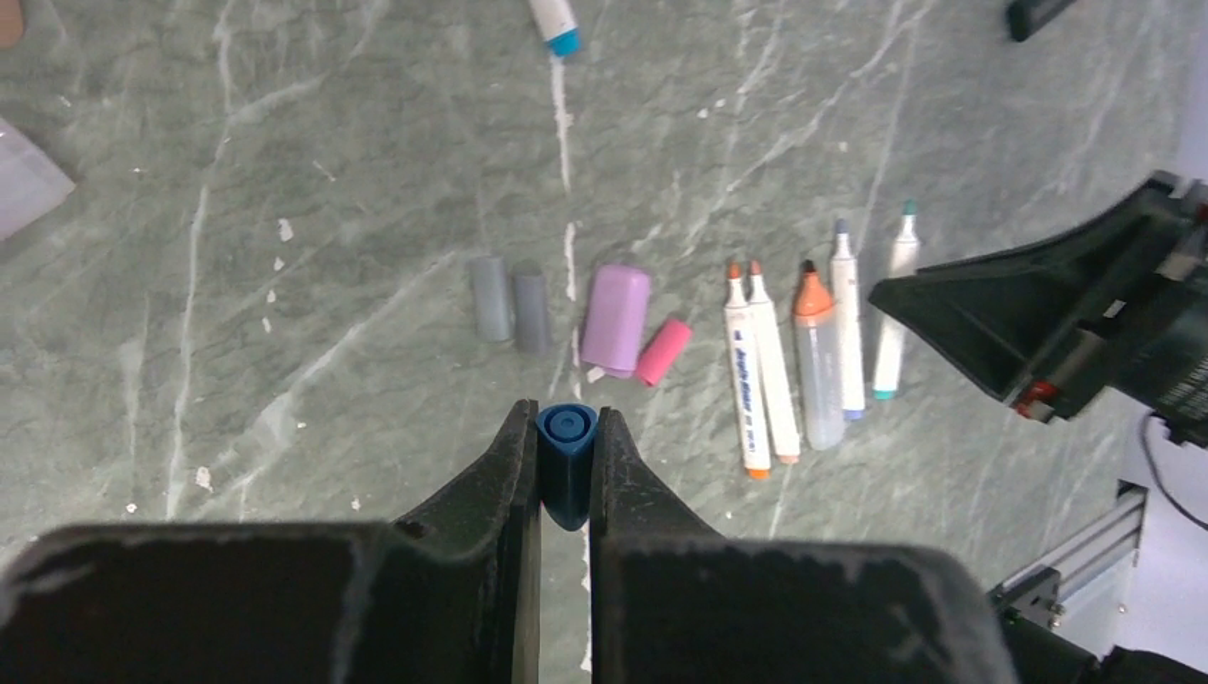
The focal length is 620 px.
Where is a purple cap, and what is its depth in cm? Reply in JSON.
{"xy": [614, 327], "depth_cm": 24.2}
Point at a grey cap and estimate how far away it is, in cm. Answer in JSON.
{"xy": [489, 271], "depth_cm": 22.6}
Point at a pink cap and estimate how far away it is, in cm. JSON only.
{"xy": [673, 338], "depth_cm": 26.9}
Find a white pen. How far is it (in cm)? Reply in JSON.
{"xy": [774, 374], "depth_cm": 30.5}
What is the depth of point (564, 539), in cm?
11.6
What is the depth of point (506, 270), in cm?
23.3
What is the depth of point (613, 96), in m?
0.24
